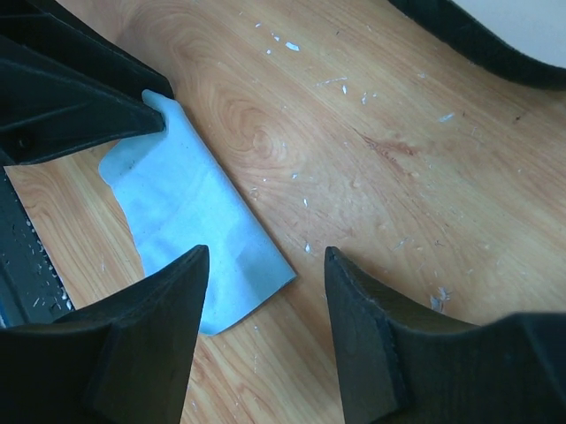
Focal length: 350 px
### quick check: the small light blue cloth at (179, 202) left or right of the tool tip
Left.

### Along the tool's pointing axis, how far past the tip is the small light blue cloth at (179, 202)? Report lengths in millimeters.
About 46 mm.

